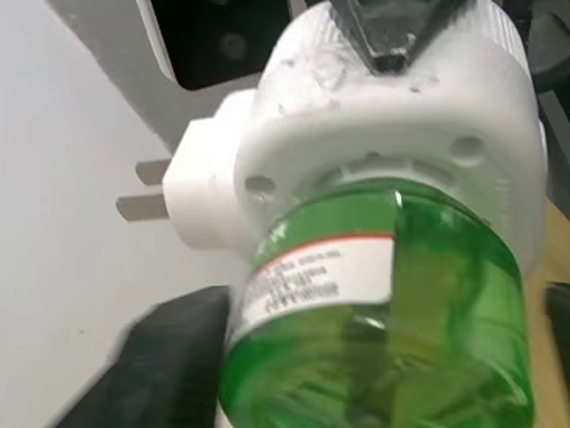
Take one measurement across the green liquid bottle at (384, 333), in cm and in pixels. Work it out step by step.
Actual span ≈ 4.1 cm
Opposite edges: (231, 333), (525, 333)
Apparent span = 525 - 231 = 294 px
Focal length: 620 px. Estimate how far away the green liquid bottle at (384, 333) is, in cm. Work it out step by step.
Depth = focal length * actual span / apparent span = 620 * 4.1 / 294 = 8.6 cm
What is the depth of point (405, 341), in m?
0.080
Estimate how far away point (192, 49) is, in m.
0.178
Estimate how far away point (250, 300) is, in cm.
8.8
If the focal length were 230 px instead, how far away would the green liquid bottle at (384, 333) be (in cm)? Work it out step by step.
Depth = focal length * actual span / apparent span = 230 * 4.1 / 294 = 3.2 cm
